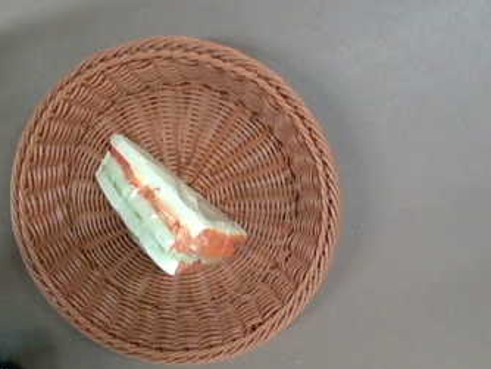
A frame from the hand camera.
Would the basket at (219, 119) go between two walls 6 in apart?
nope
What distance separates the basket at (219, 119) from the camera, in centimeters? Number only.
53.3
